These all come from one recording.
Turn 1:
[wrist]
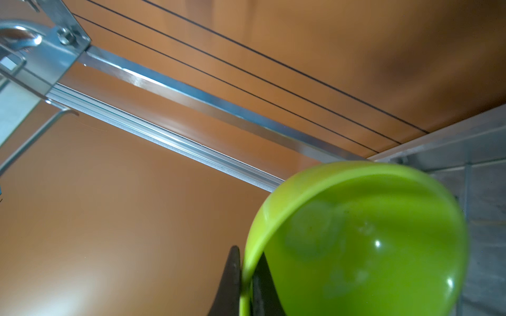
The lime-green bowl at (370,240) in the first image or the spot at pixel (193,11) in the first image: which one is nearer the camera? the lime-green bowl at (370,240) in the first image
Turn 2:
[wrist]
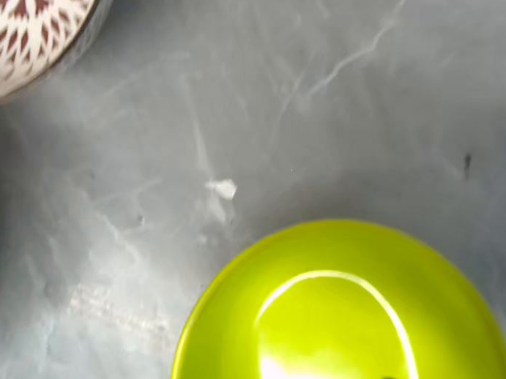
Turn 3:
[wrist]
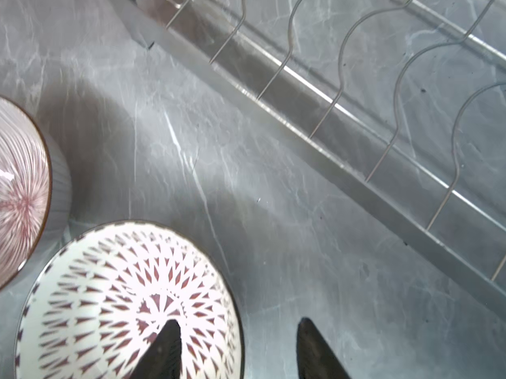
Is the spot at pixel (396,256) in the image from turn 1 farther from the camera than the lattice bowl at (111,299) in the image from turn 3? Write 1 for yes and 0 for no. 0
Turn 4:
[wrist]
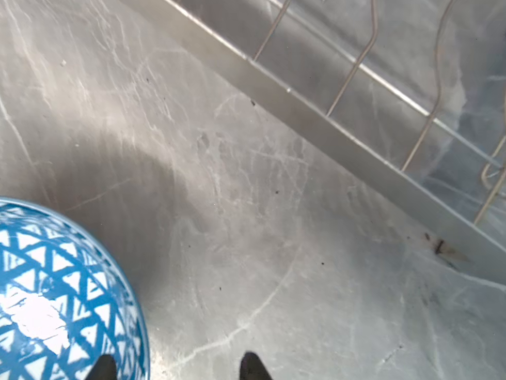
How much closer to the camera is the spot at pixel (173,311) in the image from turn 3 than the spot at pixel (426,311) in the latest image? 41 mm
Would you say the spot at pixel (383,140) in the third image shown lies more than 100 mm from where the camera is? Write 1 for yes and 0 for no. 1
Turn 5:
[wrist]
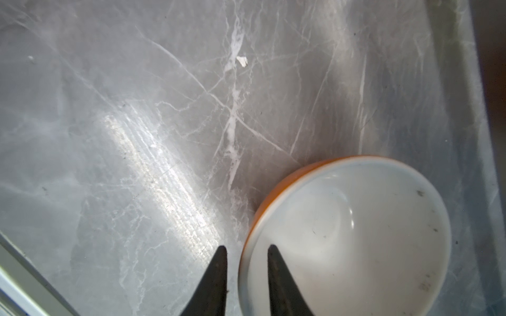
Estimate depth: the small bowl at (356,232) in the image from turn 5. 135 mm
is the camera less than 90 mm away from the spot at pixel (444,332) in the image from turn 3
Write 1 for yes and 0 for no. 0
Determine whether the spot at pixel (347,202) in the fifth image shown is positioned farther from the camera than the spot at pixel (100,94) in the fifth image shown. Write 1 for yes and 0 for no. 1
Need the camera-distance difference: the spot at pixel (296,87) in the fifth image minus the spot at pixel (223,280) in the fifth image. 48 mm
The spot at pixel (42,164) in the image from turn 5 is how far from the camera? 116 mm
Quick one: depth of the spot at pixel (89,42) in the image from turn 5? 108 mm
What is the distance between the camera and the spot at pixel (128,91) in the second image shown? 223 mm
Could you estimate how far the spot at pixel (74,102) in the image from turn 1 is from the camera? 571 mm
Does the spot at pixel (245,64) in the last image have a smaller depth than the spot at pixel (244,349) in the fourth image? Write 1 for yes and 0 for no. 1
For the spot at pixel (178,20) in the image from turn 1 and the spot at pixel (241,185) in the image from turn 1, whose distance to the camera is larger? the spot at pixel (241,185) in the image from turn 1
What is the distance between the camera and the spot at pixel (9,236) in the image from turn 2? 228 mm
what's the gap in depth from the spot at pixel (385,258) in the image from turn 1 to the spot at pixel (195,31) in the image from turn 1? 104 mm
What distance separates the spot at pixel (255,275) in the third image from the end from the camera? 191 mm
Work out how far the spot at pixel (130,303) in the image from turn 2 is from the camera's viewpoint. 226 mm
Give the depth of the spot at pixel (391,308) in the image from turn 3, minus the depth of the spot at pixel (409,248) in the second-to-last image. -29 mm
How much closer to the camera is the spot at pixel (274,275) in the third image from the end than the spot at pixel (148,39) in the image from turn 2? 29 mm
